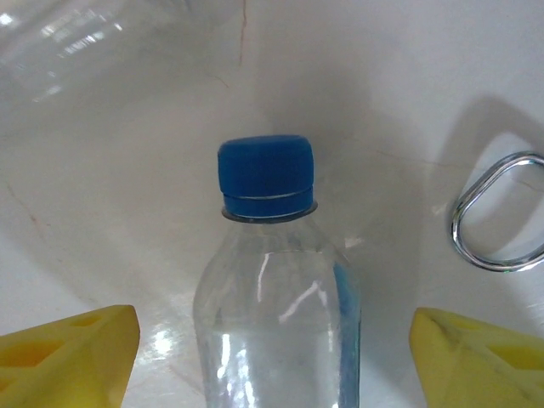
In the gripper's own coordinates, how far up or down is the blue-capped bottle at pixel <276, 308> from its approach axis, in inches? down 1.0 in
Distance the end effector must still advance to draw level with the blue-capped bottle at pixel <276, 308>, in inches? about 1.3 in
